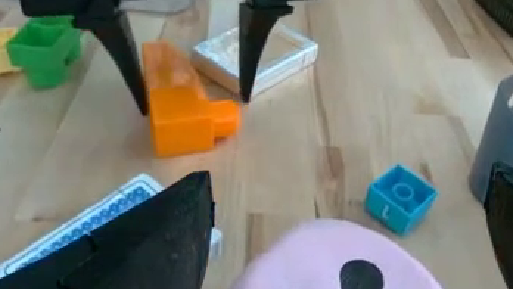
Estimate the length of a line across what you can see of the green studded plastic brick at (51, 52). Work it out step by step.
Physical size ~ 4.3 cm
Endpoints: (27, 24), (67, 71)
Size in the image = sqrt((67 - 27)**2 + (71 - 24)**2) = 62 px
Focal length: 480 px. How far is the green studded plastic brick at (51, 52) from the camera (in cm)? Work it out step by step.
Distance from the camera = focal length * physical size / size in the image = 480 * 4.3 / 62 = 33.3 cm
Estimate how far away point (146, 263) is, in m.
0.07
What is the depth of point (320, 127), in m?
0.37
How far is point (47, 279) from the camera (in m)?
0.06
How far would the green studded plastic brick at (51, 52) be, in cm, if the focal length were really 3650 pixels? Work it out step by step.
Distance from the camera = focal length * physical size / size in the image = 3650 * 4.3 / 62 = 253.1 cm
